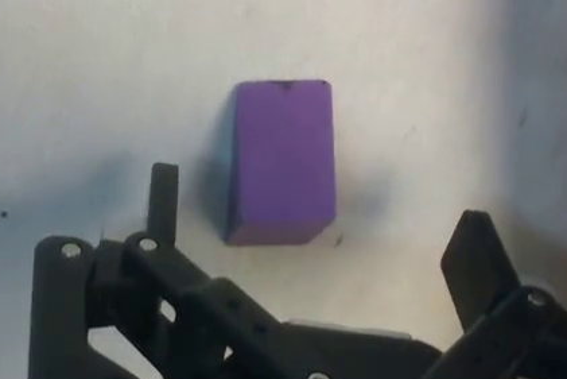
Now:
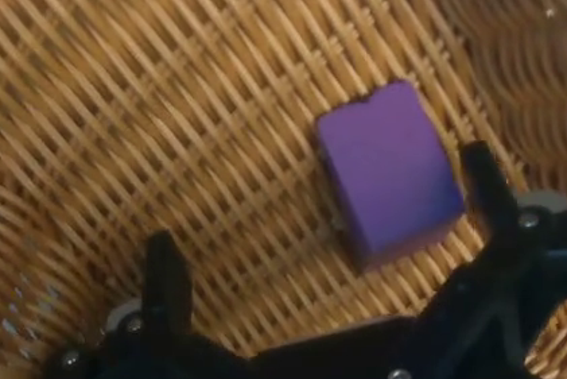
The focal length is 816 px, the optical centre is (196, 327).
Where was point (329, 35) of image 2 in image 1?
out of view
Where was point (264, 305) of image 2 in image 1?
out of view
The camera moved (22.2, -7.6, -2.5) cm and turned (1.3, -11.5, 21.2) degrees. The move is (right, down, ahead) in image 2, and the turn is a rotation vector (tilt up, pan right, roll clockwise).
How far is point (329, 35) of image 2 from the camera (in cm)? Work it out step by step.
Match in image 1: out of view, so can't triangulate
Depth by eye: about 23.2 cm
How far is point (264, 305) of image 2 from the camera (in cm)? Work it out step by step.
Match in image 1: out of view, so can't triangulate
Depth by eye: about 28.3 cm
